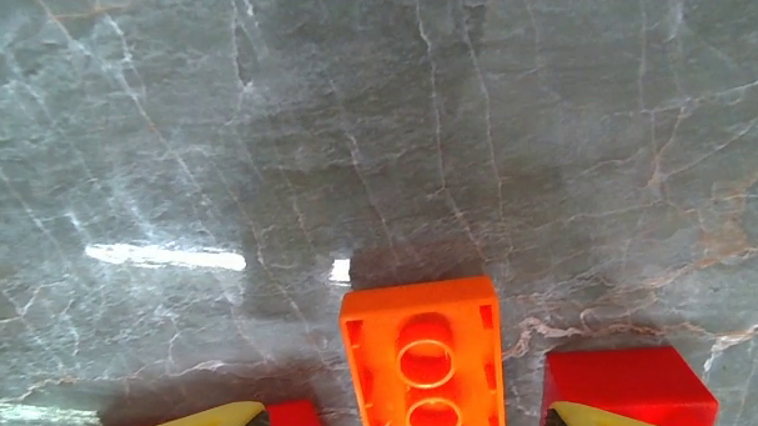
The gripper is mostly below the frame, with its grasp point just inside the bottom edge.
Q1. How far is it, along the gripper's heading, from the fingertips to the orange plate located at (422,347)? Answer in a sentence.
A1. The approach depth from the fingertips to the orange plate located at (422,347) is about 1.6 centimeters.

